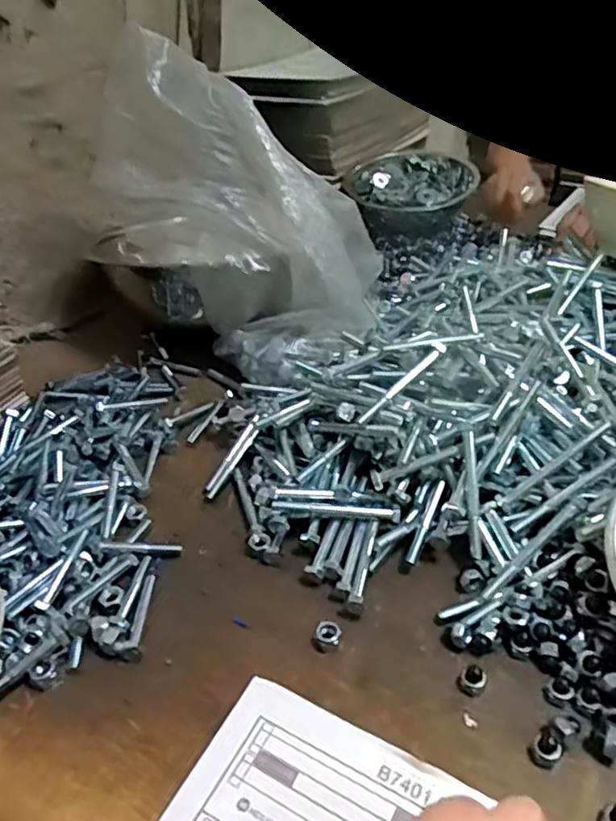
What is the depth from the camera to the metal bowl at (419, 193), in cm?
106.3
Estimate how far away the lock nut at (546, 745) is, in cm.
38.5
